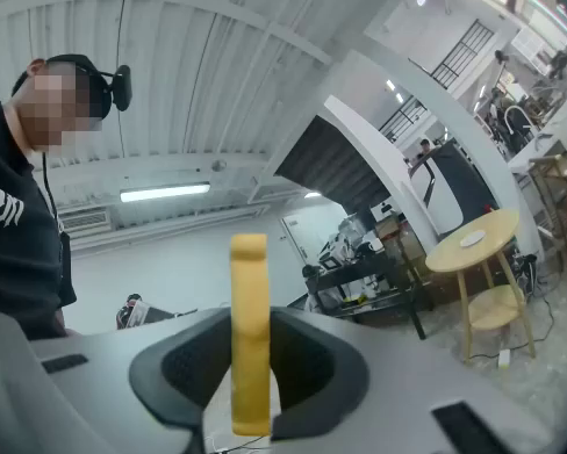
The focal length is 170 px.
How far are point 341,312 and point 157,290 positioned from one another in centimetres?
272.6

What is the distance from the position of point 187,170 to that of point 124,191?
87.7 cm

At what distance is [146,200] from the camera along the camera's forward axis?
2121 millimetres

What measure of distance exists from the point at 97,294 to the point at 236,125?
3.319 meters

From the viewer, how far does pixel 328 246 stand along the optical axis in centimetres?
178.9

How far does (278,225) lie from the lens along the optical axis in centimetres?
426.6

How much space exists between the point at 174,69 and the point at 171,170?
3.821 feet

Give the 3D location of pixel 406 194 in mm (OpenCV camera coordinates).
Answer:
(1328, -332, 1745)

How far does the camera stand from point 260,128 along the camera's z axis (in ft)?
7.004

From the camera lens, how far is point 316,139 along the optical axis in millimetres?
2597

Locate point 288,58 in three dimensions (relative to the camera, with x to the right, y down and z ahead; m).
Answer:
(0.130, -1.733, 1.404)

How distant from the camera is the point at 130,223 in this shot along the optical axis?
2.316 metres

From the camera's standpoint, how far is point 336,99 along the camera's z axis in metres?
2.925

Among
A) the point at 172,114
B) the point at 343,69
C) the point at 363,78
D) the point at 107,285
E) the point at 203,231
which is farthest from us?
the point at 363,78

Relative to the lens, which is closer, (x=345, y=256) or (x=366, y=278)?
(x=345, y=256)

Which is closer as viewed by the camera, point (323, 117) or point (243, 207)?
point (323, 117)

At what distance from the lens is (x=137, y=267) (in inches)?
90.39
